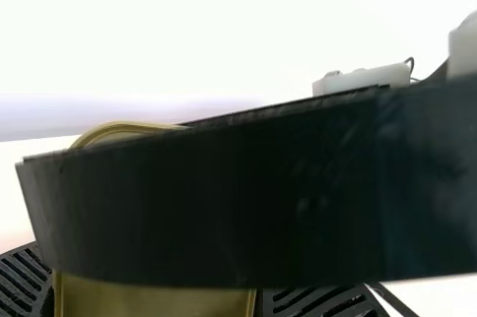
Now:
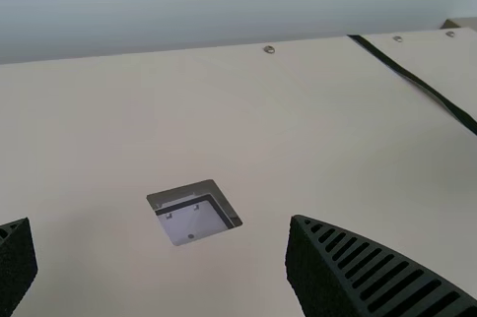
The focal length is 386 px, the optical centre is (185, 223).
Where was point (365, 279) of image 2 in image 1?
on the gripper
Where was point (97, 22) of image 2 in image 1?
out of view
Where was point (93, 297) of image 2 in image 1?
out of view
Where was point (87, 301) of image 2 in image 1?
out of view
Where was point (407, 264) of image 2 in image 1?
on the gripper
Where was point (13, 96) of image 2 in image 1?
out of view
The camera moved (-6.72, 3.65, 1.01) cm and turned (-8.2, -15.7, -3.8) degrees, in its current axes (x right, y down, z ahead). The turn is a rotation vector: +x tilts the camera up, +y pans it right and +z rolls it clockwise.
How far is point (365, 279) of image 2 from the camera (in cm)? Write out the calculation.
In image 1: it moves with the camera, so can't triangulate
Estimated depth ≈ 9.2 cm
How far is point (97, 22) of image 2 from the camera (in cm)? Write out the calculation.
In image 1: out of view, so can't triangulate
Estimated depth ≈ 42.1 cm
